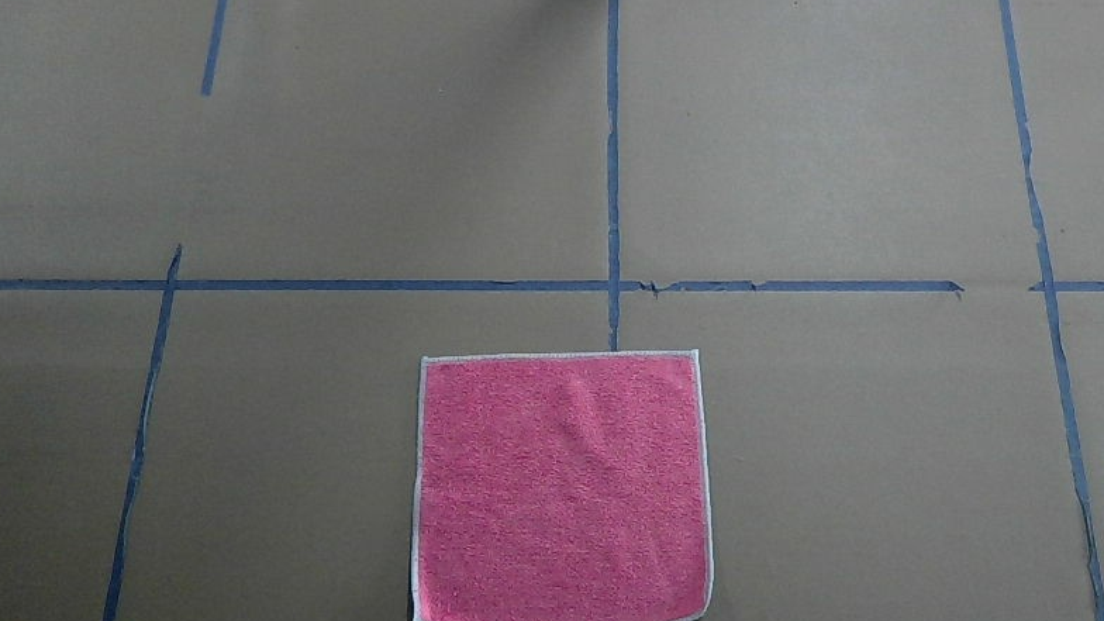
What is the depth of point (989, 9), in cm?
102.0
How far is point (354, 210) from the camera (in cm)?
92.4
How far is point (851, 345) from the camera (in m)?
0.881
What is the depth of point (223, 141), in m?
0.944
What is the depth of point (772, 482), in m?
0.831
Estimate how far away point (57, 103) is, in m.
0.966
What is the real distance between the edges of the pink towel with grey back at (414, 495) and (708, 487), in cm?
24.7
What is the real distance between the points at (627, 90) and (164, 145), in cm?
44.8
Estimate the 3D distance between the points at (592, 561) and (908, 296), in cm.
37.5
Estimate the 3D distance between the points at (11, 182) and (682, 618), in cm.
74.8
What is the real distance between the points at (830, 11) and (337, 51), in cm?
50.3
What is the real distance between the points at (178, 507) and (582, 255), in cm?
40.9
